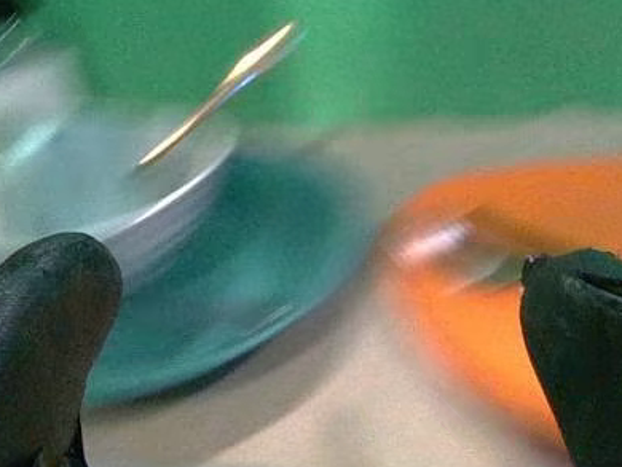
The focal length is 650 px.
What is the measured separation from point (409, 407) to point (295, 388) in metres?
0.048

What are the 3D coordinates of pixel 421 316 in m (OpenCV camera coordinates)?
(0.049, 0.037, 0.293)

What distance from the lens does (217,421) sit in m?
0.265

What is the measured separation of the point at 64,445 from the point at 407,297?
0.785 ft

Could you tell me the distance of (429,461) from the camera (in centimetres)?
23.6

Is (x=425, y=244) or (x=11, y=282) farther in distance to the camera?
(x=425, y=244)

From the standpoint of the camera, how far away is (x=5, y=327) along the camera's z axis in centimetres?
6.8

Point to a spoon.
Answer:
(220, 88)

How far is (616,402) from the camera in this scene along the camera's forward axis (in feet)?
0.257

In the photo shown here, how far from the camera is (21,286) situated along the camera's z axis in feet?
0.246

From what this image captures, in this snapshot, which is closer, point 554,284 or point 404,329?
point 554,284

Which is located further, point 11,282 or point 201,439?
point 201,439

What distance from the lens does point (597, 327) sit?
0.267 ft

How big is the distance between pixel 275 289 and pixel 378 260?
2.28 inches

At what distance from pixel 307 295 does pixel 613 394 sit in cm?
21.3

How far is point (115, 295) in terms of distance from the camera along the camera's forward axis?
0.099 meters

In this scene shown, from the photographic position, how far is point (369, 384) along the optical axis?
269 millimetres

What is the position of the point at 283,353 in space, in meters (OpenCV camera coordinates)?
(-0.013, 0.054, 0.291)
